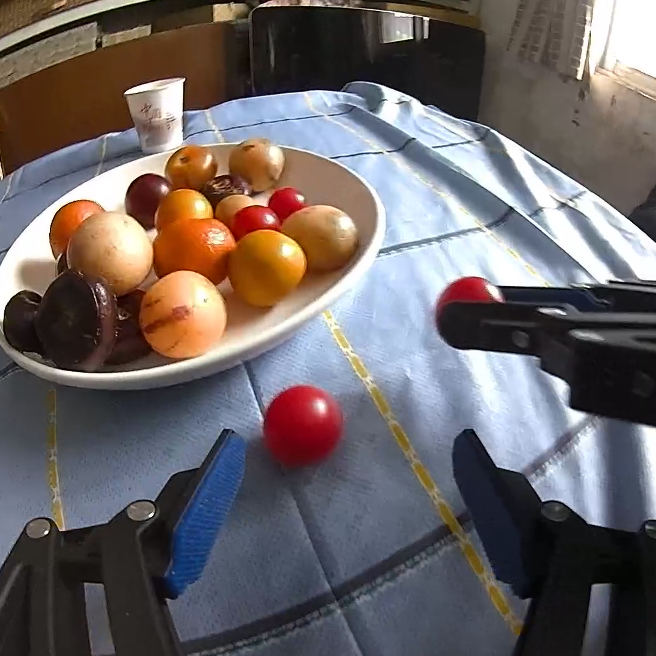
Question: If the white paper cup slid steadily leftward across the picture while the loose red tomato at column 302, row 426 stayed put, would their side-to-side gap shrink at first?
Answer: no

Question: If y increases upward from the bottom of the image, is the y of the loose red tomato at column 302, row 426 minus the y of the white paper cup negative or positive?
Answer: negative

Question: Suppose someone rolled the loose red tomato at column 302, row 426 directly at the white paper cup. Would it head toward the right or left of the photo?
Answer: left

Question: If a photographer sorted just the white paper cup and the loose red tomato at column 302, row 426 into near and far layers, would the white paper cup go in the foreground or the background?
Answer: the background

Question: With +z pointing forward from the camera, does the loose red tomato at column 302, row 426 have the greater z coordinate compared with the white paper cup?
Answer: no

